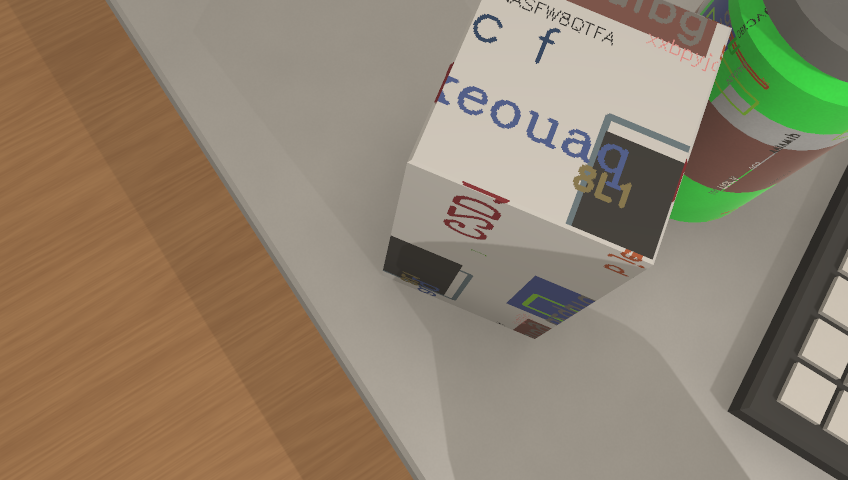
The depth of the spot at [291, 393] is 106.2 centimetres.
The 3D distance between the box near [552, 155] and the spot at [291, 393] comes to 91.5 centimetres.
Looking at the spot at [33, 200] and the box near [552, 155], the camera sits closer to the box near [552, 155].
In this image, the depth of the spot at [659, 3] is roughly 20.9 centimetres.
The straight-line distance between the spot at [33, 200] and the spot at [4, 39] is 24.0 centimetres.
